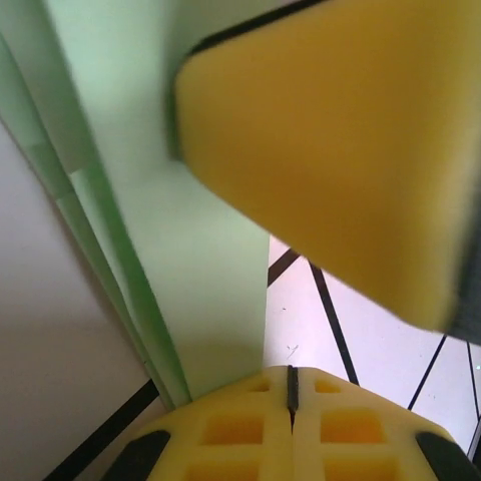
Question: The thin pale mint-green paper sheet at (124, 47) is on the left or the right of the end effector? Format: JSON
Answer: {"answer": "left"}

